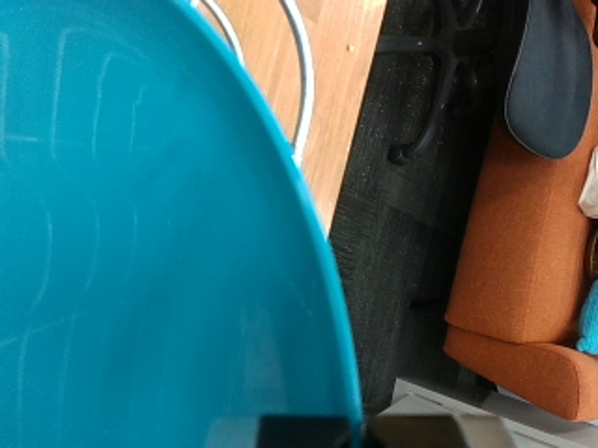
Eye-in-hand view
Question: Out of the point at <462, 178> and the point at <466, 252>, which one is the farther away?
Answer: point at <462, 178>

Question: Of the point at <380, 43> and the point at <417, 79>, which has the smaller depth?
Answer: point at <380, 43>

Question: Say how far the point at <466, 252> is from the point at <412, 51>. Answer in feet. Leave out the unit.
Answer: 2.0

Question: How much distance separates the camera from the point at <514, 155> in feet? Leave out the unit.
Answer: 5.6

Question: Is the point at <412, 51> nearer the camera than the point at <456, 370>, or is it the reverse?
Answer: point at <412, 51>

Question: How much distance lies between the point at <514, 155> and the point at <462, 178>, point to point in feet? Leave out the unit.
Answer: 1.1

